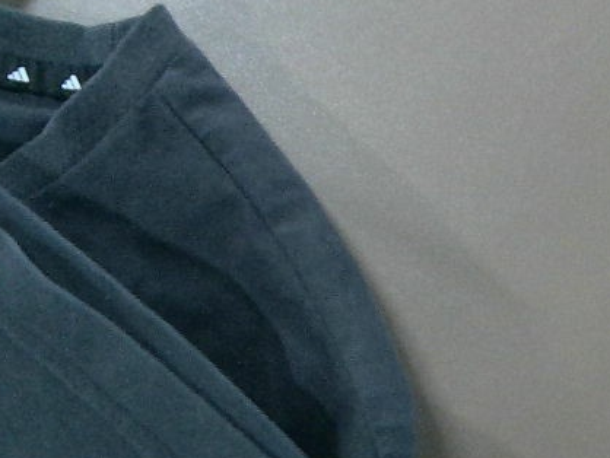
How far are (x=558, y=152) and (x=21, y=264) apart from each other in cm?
14.9

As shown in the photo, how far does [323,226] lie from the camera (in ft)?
0.589

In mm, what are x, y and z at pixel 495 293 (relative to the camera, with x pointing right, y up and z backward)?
(50, -17, -179)

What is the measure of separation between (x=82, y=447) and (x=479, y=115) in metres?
0.140

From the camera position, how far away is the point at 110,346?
180 millimetres

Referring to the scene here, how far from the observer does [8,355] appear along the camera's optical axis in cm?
19.1

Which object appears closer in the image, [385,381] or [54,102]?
[385,381]

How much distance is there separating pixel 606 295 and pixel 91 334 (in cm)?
13.5

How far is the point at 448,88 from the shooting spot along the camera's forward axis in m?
0.189

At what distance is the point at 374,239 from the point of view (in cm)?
18.6

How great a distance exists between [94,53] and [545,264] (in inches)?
5.61

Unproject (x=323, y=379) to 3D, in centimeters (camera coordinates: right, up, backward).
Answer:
(0.5, -3.9, -17.6)

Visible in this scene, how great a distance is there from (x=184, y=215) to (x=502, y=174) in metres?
0.088

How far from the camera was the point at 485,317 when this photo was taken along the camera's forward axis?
0.178 meters

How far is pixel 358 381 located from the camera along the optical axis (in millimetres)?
172

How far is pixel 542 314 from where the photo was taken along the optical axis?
176 mm

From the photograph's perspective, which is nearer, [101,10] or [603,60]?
[603,60]

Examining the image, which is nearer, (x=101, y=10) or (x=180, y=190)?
(x=180, y=190)

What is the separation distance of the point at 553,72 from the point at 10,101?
15.9cm

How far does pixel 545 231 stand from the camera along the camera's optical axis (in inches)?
7.06

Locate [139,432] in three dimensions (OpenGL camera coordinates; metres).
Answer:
(-0.043, -0.053, -0.177)
